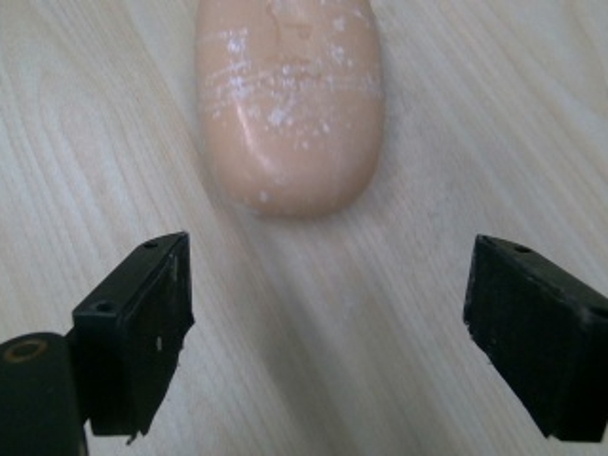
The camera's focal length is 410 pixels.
I'd like the distance from the camera to the spot at 35,156. Give it in inches.
Answer: Around 5.5 in
I'd like the distance from the camera to the spot at 316,67. Give it in inches.
Answer: Around 4.7 in
I'd like the distance from the camera to the spot at 436,320. Give it in inches.
Answer: Around 5.5 in
I'd like the distance from the camera to the spot at 38,95. Give it in inches.
Answer: Around 5.6 in
I'd like the distance from the camera to the spot at 413,284. Give it in inches.
Answer: Around 5.5 in
I'd like the distance from the camera to the spot at 173,278. Give it in inches.
Answer: Around 3.3 in
Report the point-to-point distance between the spot at 35,156 and the spot at 563,418. Give it in inches.
Answer: Around 6.4 in
i need the depth for the spot at 563,418
Give it in inches.
Answer: Around 2.7 in
